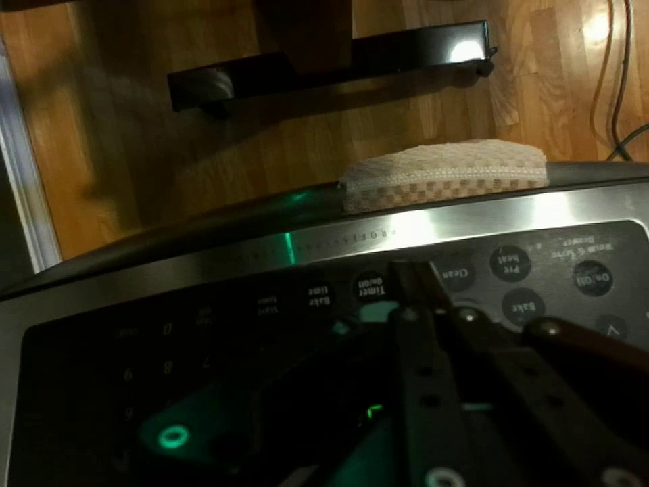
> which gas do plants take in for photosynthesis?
Carbon dioxide
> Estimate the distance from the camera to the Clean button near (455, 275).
Seen from the camera, the Clean button near (455, 275) lies at a depth of 23.7 cm.
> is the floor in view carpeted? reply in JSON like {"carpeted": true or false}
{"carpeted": false}
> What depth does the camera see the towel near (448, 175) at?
The towel near (448, 175) appears at a camera distance of 38.3 cm.
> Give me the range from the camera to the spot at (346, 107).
The camera sees the spot at (346, 107) at a depth of 108.9 cm.
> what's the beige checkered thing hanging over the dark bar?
It's a cloth that looks like a kitchen towel.
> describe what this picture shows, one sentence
A dark gripper reaches over an oven's button panel that appears upside down, with a checkered cloth hanging at the oven's edge and a wood floor beyond.
